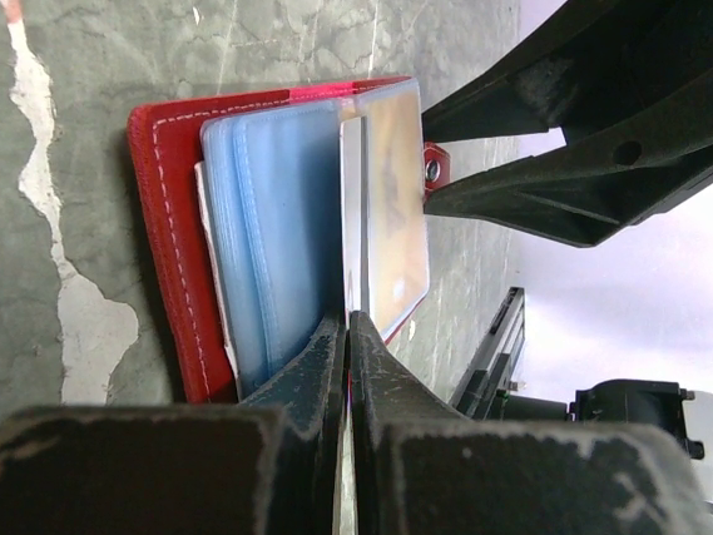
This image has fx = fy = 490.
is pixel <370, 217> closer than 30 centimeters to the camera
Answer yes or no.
yes
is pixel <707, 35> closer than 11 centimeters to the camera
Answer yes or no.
no
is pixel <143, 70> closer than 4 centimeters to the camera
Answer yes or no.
no
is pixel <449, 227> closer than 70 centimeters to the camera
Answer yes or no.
yes
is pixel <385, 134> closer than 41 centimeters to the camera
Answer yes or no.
yes
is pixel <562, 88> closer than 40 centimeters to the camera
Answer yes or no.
yes
